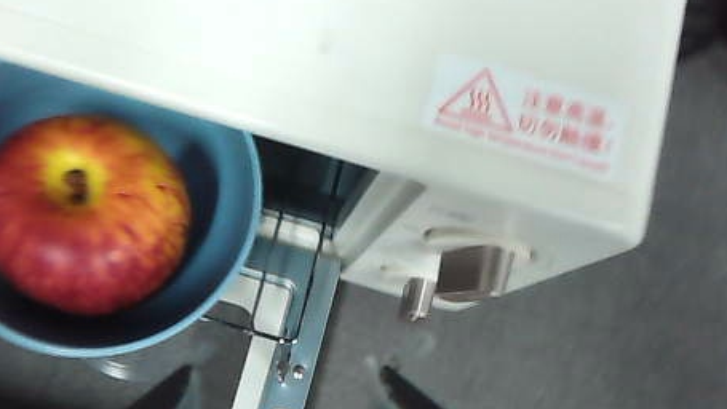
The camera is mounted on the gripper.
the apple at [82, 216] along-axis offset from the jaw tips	11.5 centimetres
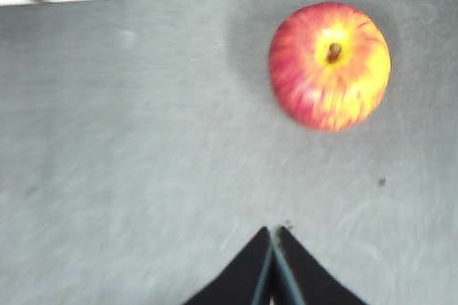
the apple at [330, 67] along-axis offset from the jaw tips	12.9 centimetres
